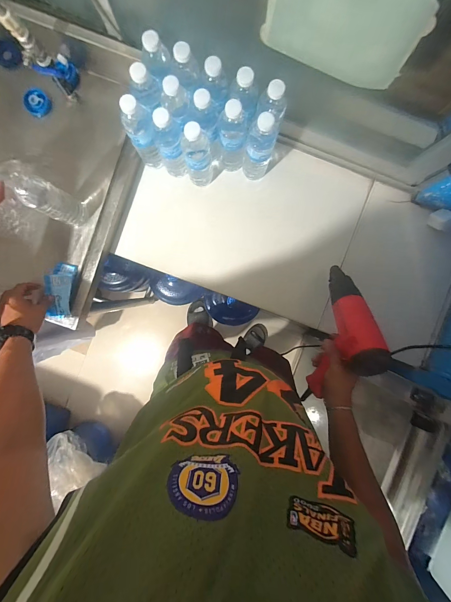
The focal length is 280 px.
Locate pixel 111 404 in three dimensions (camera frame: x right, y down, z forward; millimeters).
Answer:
(-684, 624, 1662)

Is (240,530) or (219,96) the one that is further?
(219,96)

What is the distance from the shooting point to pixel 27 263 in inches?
27.61

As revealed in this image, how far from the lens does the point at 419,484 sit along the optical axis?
619 mm

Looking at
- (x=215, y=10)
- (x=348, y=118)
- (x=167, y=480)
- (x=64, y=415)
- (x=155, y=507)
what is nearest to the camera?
(x=155, y=507)

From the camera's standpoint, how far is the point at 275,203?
768mm

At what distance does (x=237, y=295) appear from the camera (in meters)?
0.780

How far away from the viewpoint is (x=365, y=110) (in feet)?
2.236

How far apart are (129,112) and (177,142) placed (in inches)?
4.04

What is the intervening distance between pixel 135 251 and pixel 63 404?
4.349ft

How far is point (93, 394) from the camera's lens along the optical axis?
64.61 inches

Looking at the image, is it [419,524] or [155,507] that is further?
[419,524]

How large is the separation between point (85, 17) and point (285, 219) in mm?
670

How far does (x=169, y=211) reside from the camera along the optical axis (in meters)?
0.741

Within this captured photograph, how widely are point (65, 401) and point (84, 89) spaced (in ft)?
5.079

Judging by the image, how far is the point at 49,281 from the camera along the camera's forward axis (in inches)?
26.62

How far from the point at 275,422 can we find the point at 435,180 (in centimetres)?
72.4

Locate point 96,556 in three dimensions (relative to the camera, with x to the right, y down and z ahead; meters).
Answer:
(-0.086, 0.171, 0.185)

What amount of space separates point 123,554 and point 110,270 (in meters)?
1.154

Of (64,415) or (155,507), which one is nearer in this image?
(155,507)

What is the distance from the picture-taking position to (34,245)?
2.295 ft

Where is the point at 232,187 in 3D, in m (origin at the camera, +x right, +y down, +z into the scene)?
(0.018, -0.303, 0.742)

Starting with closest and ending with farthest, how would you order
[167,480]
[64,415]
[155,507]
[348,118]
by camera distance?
1. [155,507]
2. [167,480]
3. [348,118]
4. [64,415]
